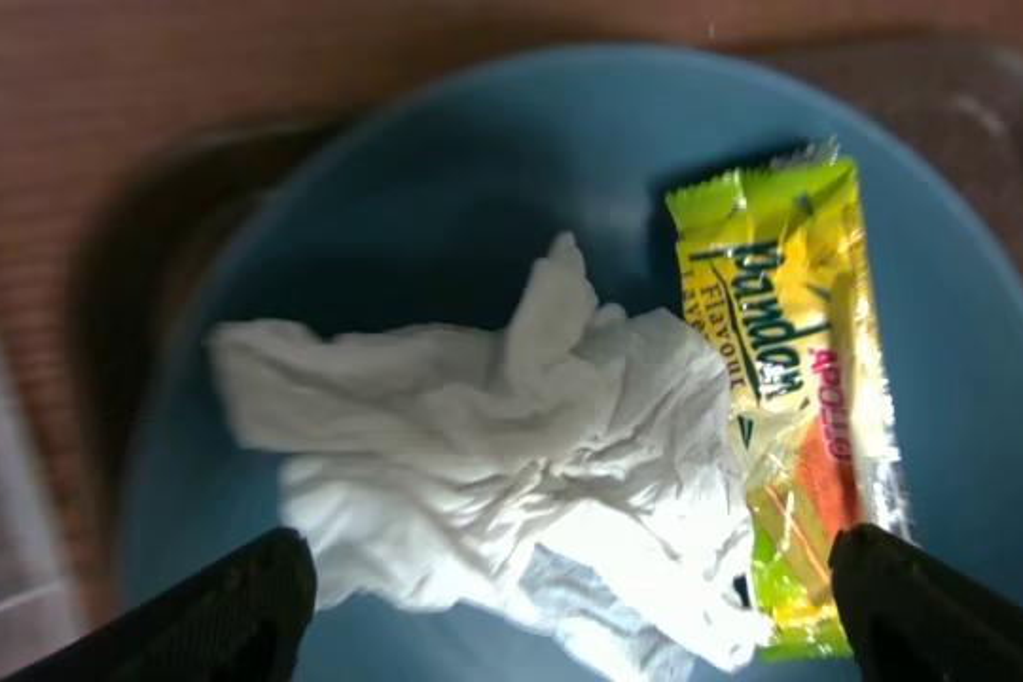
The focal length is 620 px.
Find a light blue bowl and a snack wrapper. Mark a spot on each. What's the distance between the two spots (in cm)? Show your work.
Light blue bowl: at (537, 148), depth ~ 14.8 cm
Snack wrapper: at (773, 249), depth ~ 15.2 cm
Offset in the image plane ~ 6.3 cm
Depth offset = 15.2 - 14.8 = 0.4 cm
Total distance = sqrt(offset in the image plane**2 + depth offset**2) = sqrt(6.3**2 + 0.4**2) = 6.3 cm
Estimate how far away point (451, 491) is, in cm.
13.9
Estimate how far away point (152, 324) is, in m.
0.158
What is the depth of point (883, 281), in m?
0.155
